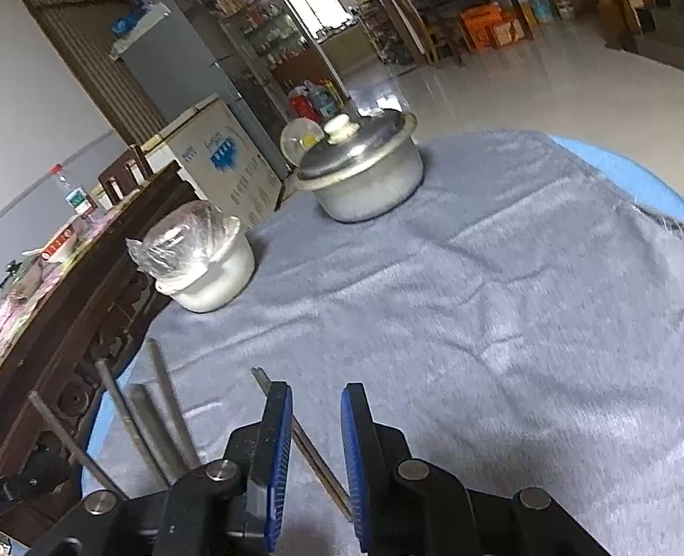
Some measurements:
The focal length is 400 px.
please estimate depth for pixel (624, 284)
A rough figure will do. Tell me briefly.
Relative to the camera, pixel (624, 284) sits at a depth of 29cm.
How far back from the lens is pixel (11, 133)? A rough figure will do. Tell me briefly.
Pixel (11, 133) has a depth from the camera of 142cm.
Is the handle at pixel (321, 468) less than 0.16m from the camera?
no
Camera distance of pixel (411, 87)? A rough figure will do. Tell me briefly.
Pixel (411, 87) appears at a camera distance of 342cm.
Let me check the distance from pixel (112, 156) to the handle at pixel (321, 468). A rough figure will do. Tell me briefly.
The distance of pixel (112, 156) from the handle at pixel (321, 468) is about 251cm.
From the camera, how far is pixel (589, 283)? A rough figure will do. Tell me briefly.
The estimated depth of pixel (589, 283) from the camera is 31cm.
